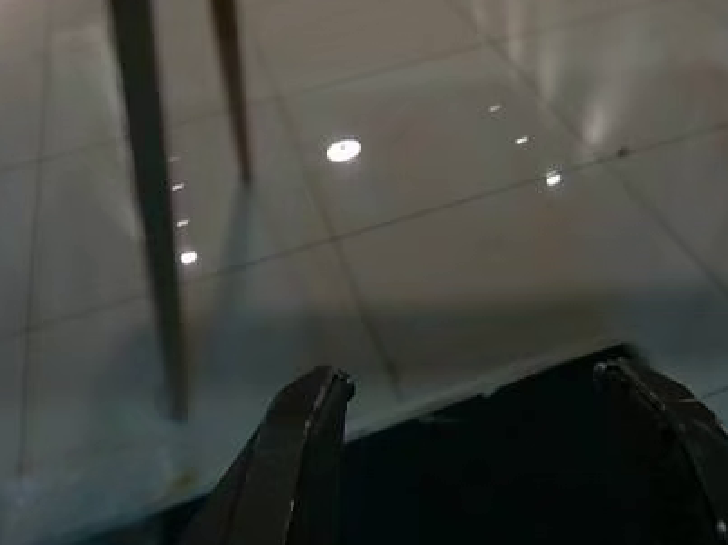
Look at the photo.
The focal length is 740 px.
pixel column 100, row 518 depth - 40 inches
line length pixel column 149, row 504 to pixel column 544, row 374 - 23 inches
greater camera distance (pixel column 497, row 376, pixel column 154, row 78) - Pixel column 497, row 376
